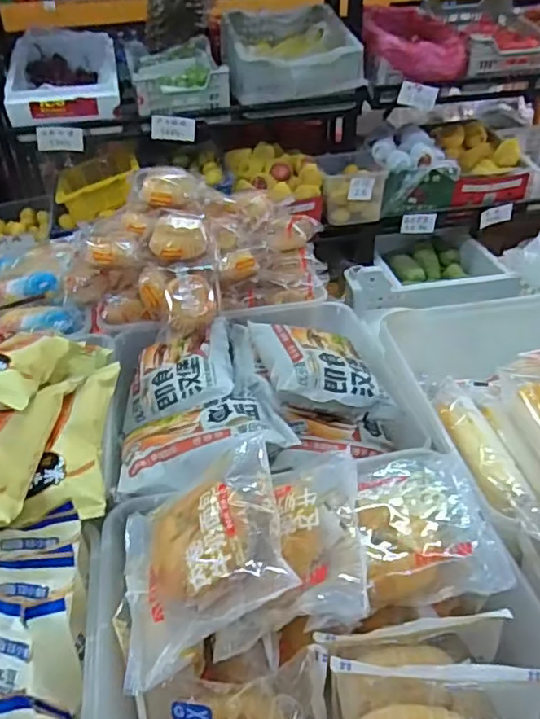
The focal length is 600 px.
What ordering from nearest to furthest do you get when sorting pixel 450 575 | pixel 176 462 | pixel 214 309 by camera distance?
pixel 450 575
pixel 176 462
pixel 214 309

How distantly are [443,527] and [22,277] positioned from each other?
58.1 cm

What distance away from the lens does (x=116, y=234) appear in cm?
68.9

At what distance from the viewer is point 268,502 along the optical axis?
0.415 metres

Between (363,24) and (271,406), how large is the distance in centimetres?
121.9

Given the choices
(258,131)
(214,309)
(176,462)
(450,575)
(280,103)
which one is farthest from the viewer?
(258,131)

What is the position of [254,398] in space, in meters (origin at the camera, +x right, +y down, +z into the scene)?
(-0.015, 0.037, 0.570)

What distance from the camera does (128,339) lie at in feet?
2.256

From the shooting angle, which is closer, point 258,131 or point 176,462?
point 176,462

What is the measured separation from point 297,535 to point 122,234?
426mm

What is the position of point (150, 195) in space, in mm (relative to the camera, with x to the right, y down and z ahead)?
(-136, -187, 681)

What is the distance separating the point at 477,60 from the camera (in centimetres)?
141.9

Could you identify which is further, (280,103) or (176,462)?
(280,103)

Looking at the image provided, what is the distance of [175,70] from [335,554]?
1329 mm

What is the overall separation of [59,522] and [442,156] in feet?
4.816

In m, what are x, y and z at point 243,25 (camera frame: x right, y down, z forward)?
(-0.067, -0.825, 1.491)

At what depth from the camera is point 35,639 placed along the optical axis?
14.91 inches

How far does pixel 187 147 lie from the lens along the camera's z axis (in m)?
1.691

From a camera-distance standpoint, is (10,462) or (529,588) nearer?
(529,588)

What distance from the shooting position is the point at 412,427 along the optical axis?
22.05 inches

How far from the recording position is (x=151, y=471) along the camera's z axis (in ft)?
1.649

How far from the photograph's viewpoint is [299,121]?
1.739 m

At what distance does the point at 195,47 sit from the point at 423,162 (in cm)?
64.8
